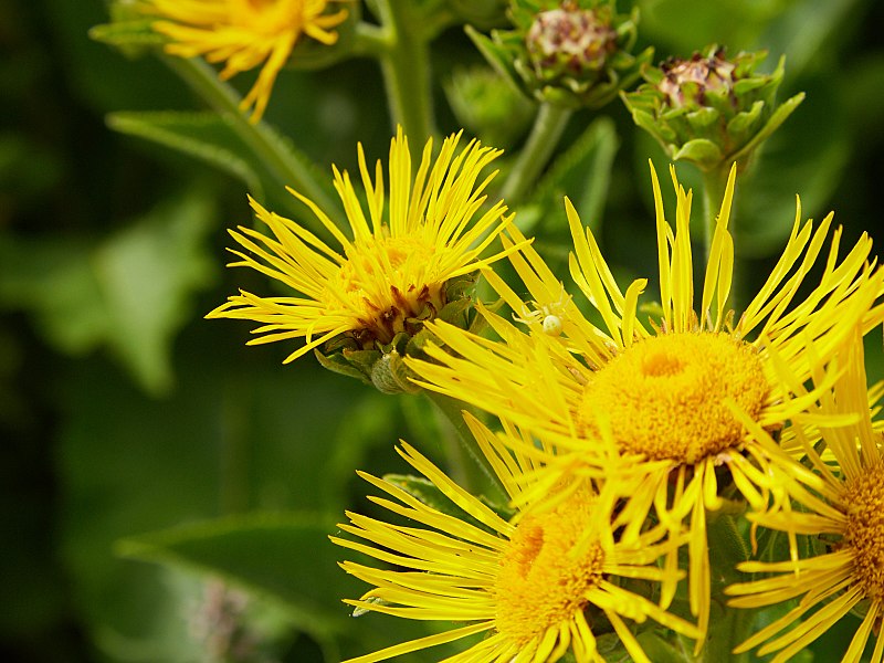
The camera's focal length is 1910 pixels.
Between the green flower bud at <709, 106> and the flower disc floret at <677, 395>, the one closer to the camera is the flower disc floret.
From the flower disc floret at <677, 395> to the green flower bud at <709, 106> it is 73 millimetres.
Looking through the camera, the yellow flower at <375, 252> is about 319 millimetres away.
